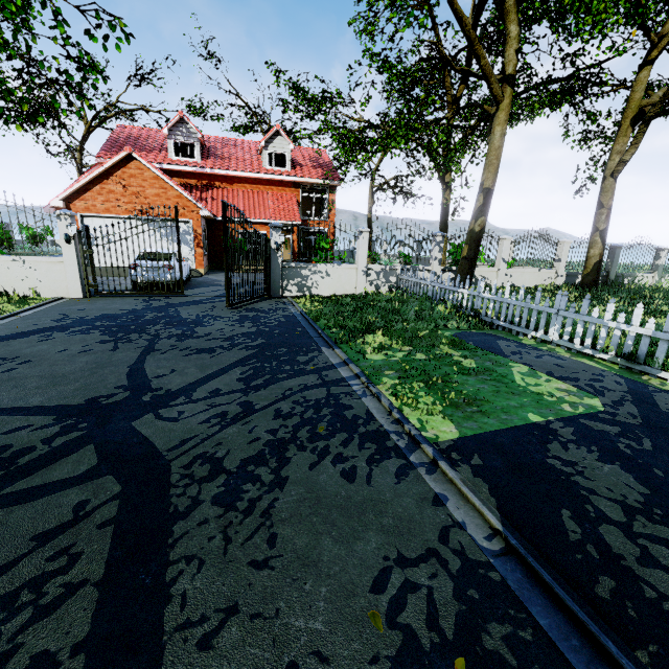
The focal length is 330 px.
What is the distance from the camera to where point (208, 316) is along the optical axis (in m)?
8.81

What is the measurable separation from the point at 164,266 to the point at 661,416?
530 inches

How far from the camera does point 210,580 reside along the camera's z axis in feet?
6.59

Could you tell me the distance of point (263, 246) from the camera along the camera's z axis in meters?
11.5

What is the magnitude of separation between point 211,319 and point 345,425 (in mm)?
5868

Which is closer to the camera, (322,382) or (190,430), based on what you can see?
(190,430)

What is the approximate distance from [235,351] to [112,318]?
13.8 ft

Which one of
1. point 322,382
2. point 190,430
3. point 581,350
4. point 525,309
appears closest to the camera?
point 190,430

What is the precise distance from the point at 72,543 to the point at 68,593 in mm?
387

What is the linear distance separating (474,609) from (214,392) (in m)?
3.59

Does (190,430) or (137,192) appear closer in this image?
(190,430)

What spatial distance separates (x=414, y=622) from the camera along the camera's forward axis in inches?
72.3

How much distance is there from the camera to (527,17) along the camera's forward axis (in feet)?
44.6

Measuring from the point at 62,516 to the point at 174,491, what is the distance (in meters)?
0.73

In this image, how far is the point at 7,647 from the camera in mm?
1642

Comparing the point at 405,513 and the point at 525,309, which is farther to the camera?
the point at 525,309

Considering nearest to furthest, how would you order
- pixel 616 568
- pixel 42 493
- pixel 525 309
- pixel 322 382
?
pixel 616 568, pixel 42 493, pixel 322 382, pixel 525 309

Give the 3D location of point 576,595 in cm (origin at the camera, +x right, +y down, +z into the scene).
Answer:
(144, 155, 199)

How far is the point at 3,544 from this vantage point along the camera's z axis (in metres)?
2.18

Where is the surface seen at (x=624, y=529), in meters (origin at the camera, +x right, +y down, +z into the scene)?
(2.14, 1.44, 2.46)

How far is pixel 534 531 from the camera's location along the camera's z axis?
8.09 ft

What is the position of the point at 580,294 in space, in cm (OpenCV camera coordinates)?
(945, -155, 1284)

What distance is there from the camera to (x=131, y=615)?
71.2 inches
